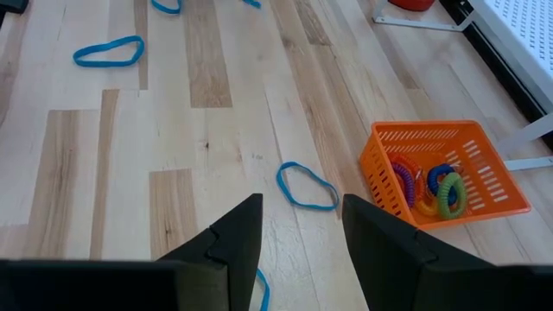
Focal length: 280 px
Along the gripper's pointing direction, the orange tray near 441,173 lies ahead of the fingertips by 20.2 cm.
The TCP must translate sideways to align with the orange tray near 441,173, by 17.9 cm right.
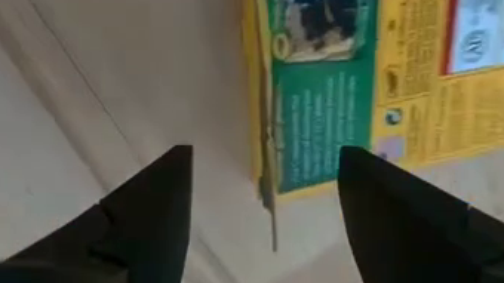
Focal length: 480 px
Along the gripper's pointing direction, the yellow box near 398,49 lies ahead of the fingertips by 3.0 cm.
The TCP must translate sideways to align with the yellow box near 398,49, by 3.7 cm right.
